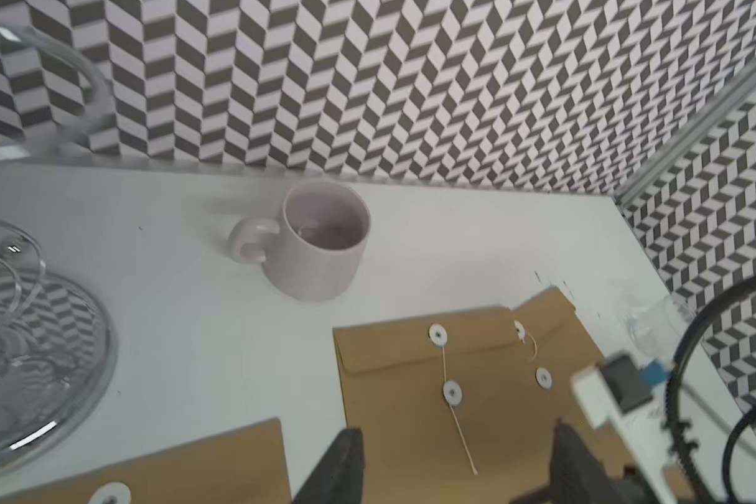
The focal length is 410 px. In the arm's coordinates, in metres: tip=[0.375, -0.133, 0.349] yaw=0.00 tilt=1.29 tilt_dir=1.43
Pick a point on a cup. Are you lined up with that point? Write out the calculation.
Cup: pixel (307, 244)
Going straight down, the gripper lands: below the image
Error right in the image ≈ -0.021 m
Error up in the image ≈ 0.226 m
Image right, in the arm's axes = (cos(yaw), sin(yaw)) = (cos(0.00), sin(0.00)) = (1.000, 0.000)
Image up, in the arm's axes = (-sin(yaw), cos(yaw)) = (0.000, 1.000)
Move = error right × image right + error up × image up = -0.021 × (1.000, 0.000) + 0.226 × (0.000, 1.000) = (-0.021, 0.226) m
Target = tip + move = (0.375, -0.133) + (-0.021, 0.226) = (0.354, 0.093) m
Length of the move = √((-0.021)² + 0.226²) = 0.227 m
Lined up (within 0.02 m)? 0.227 ≥ 0.02, so no
